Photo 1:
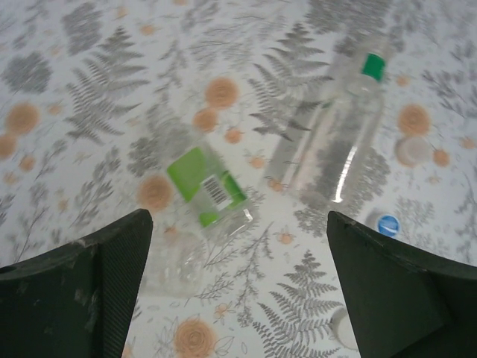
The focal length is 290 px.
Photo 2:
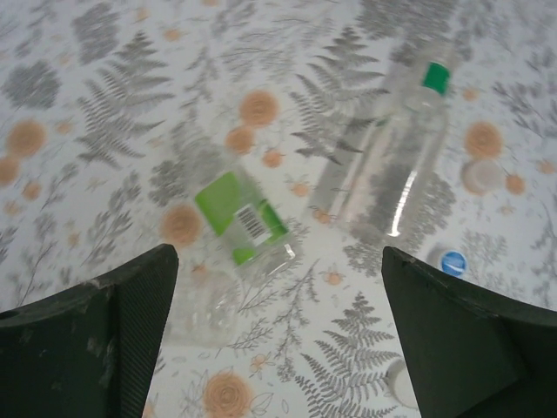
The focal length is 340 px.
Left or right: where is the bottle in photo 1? Right.
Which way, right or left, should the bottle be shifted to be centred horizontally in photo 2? Left.
